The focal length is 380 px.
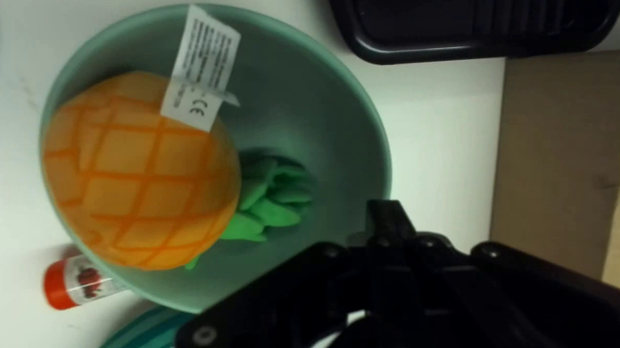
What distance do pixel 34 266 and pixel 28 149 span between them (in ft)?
0.267

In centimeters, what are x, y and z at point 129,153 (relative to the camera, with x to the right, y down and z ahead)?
(-7.4, -0.8, 15.5)

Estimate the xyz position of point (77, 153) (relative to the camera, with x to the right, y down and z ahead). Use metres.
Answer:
(-0.092, -0.008, 0.151)

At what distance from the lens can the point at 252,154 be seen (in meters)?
0.265

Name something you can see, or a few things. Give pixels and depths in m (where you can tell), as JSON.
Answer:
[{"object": "rounded orange-yellow toy pineapple", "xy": [138, 182], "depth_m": 0.157}, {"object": "wide pale mint-green bowl", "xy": [314, 114]}, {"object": "black ribbed tray", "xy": [440, 52], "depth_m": 0.273}]

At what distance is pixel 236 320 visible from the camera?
0.091 metres

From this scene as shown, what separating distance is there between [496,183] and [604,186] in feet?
0.319

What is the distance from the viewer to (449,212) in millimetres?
339

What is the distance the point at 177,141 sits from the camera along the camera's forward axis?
0.164 m

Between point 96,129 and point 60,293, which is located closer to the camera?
point 96,129

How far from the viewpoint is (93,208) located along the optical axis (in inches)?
5.98

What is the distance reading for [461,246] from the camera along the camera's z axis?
35.3cm

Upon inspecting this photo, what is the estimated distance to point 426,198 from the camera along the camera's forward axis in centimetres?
32.8

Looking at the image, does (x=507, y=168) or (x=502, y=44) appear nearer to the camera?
(x=502, y=44)

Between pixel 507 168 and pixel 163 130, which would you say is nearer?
pixel 163 130

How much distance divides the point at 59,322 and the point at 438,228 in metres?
0.308

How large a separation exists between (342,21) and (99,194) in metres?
0.177

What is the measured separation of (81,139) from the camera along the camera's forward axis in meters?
0.152
